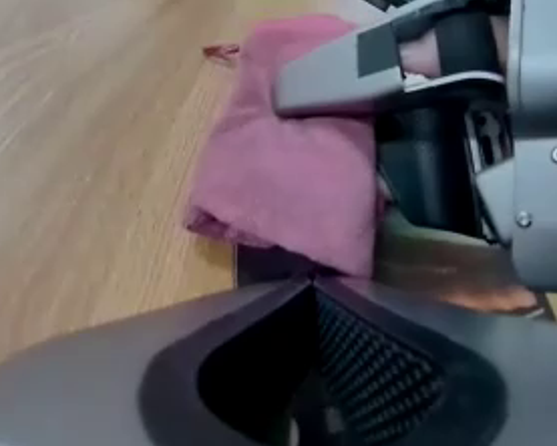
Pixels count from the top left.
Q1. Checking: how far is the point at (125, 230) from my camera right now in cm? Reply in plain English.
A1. The point at (125, 230) appears at a camera distance of 10.7 centimeters.

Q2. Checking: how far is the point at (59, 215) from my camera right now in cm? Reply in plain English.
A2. The point at (59, 215) appears at a camera distance of 9.7 centimeters.

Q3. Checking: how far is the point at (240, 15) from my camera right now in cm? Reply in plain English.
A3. The point at (240, 15) appears at a camera distance of 21.9 centimeters.

